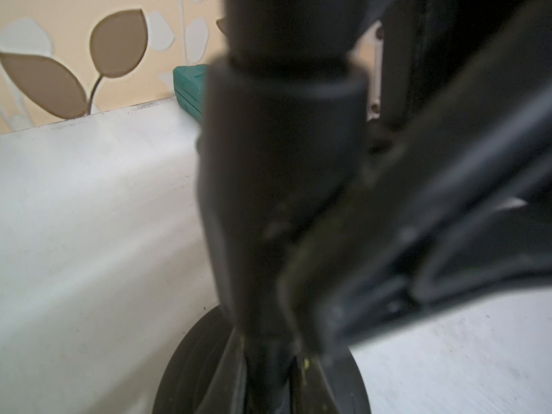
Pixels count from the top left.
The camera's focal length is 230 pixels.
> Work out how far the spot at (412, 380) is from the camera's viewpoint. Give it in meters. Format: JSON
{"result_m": 0.145}
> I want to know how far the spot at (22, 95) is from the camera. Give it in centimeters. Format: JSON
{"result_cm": 30.7}
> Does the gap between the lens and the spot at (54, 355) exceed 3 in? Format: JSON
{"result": true}
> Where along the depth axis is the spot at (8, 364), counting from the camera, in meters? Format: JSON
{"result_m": 0.129}
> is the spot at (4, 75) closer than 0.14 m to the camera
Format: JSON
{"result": false}
